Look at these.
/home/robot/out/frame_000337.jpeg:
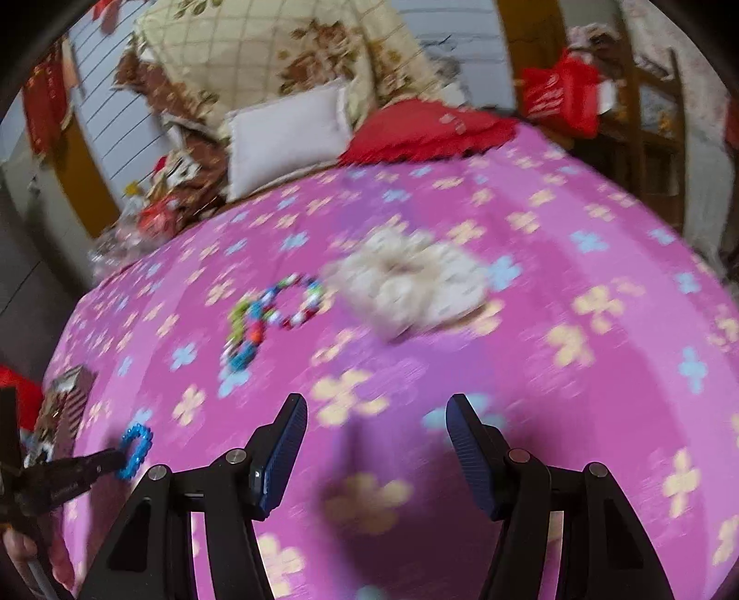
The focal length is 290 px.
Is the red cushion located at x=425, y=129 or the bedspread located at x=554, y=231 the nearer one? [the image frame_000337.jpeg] The bedspread
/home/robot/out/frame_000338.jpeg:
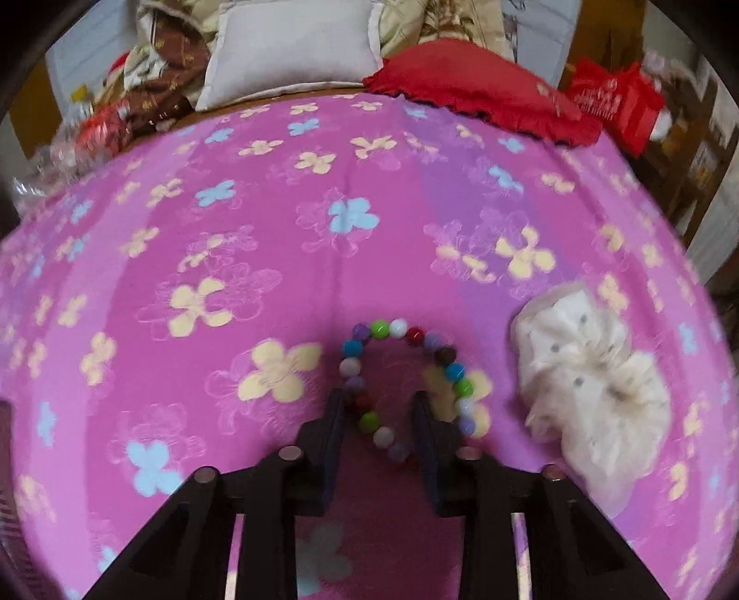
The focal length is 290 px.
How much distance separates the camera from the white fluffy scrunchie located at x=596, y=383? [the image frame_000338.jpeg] 3.6 inches
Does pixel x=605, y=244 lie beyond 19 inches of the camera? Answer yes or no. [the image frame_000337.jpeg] No
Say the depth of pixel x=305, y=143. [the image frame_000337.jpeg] 26.2 inches
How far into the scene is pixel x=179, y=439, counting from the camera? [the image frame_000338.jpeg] 4.5 inches
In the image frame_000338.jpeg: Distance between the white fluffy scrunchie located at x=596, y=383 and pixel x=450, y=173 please 8.0 inches
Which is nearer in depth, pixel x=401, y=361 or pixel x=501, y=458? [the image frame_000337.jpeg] Pixel x=501, y=458
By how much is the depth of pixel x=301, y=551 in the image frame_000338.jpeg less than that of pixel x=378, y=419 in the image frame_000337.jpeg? 2.9 inches
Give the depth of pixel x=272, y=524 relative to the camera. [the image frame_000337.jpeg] 5.3 inches
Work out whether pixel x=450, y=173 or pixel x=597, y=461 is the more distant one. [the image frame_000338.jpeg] Pixel x=450, y=173
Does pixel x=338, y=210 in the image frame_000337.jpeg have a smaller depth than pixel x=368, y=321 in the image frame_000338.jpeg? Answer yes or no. No
